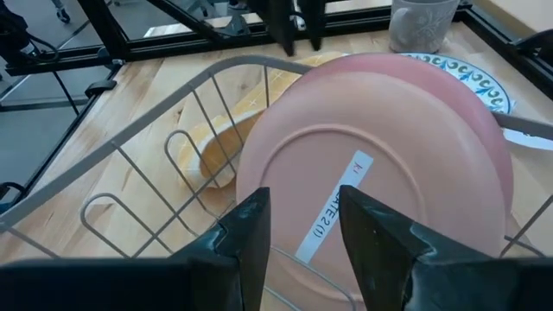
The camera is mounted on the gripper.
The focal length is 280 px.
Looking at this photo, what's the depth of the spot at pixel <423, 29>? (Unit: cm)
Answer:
44.6 centimeters
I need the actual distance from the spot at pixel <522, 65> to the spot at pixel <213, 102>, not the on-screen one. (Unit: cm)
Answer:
48.3 centimeters
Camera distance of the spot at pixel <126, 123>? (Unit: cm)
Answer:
46.5 centimeters
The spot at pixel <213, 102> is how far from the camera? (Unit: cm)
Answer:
47.7 centimeters
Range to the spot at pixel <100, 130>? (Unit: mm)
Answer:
461 millimeters
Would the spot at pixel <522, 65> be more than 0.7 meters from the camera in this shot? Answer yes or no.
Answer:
no
